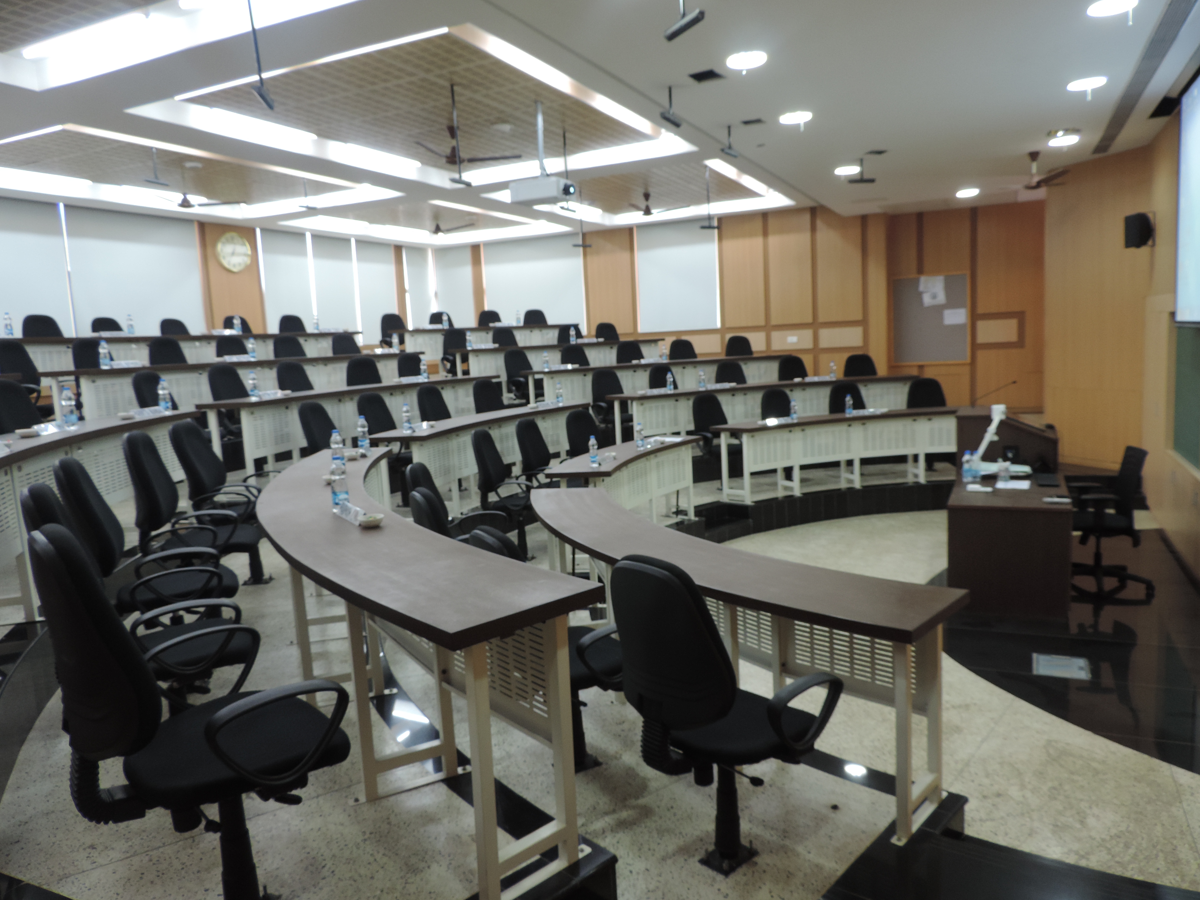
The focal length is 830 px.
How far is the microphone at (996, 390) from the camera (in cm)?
759.8
